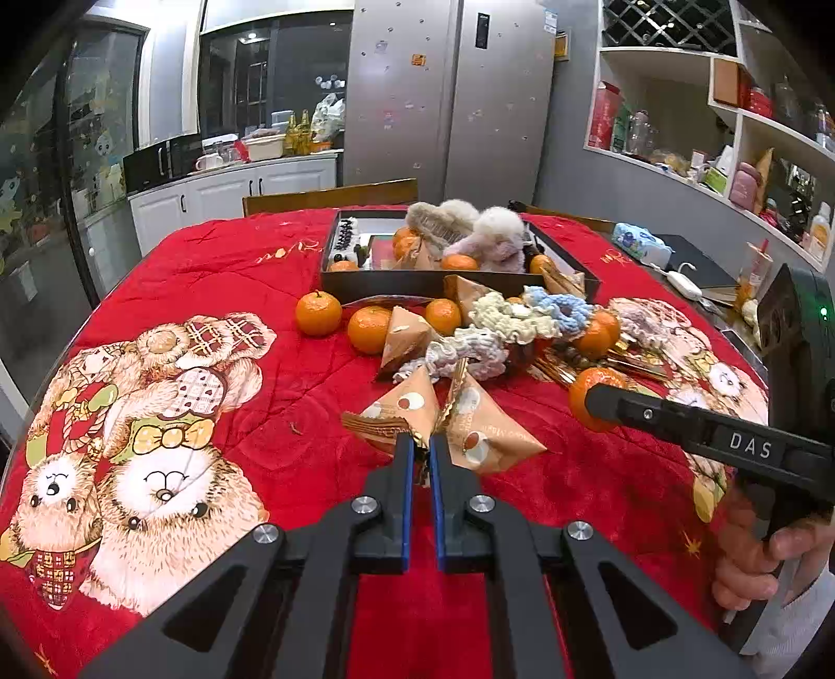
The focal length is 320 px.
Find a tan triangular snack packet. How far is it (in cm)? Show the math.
Pixel: (413, 401)
Endpoints: (368, 440), (436, 398)
Span in the image = √((436 - 368)² + (440 - 398)²) = 80 px
True span ≈ 3.8 cm
Depth = focal length · true span / span in the image = 320 · 3.8 / 80 = 15.2 cm
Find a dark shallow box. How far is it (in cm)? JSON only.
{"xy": [349, 286], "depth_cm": 29.1}
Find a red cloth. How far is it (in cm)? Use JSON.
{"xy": [421, 623], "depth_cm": 11.2}
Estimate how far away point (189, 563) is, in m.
0.111
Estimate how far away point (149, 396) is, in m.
0.193
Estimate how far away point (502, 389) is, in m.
0.239
